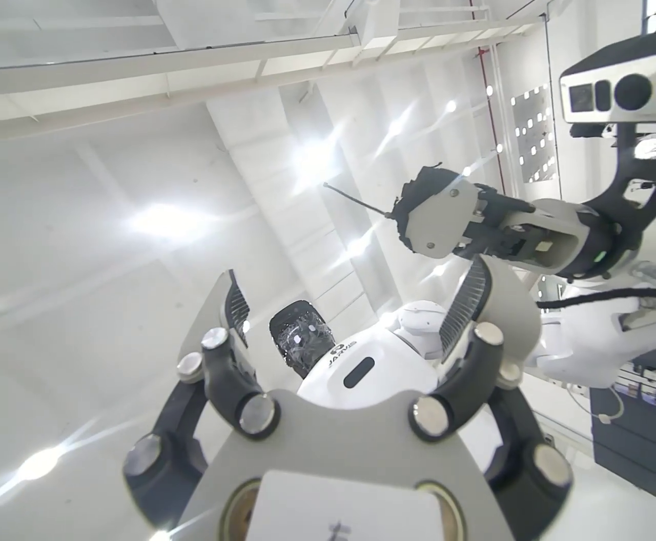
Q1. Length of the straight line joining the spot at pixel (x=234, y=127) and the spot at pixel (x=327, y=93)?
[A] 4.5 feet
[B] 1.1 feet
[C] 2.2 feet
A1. [A] 4.5 feet

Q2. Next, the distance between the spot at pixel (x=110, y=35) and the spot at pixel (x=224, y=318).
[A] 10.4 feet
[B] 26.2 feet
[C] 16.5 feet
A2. [A] 10.4 feet

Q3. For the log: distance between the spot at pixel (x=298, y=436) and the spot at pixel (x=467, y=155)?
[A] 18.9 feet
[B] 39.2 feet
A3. [A] 18.9 feet

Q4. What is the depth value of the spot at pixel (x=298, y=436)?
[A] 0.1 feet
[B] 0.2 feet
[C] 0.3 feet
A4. [B] 0.2 feet

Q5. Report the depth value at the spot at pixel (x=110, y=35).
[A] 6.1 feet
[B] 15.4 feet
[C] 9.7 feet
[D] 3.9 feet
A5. [A] 6.1 feet

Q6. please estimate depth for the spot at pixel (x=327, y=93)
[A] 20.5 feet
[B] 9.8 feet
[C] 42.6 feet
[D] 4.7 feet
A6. [B] 9.8 feet

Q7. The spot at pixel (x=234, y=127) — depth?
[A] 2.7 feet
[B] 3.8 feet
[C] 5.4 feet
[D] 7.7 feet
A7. [D] 7.7 feet

